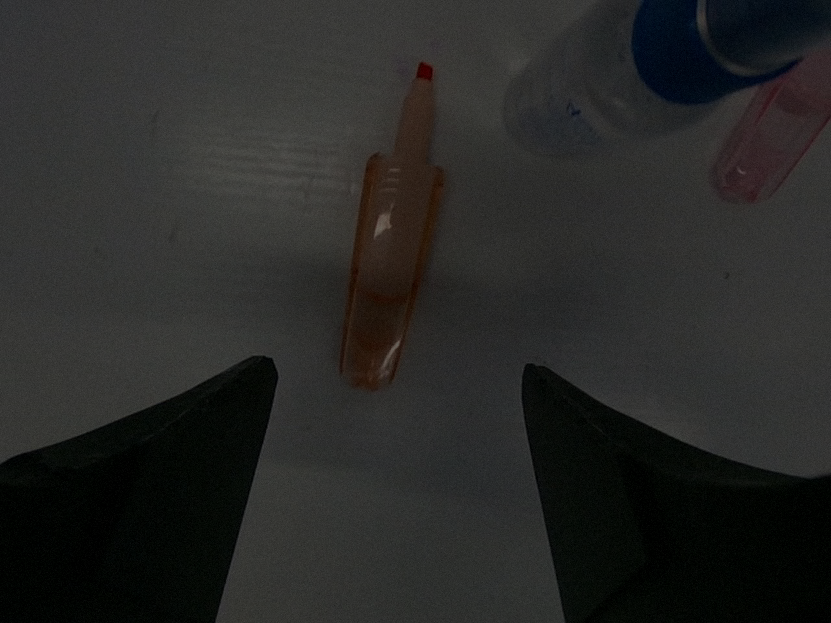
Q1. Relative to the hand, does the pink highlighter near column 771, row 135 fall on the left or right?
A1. Right.

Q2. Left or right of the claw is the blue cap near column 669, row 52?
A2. Right.

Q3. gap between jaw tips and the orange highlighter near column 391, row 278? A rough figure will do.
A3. Approximately 4 cm.

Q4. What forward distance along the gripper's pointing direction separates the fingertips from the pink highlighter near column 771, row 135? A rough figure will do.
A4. Approximately 8 cm.

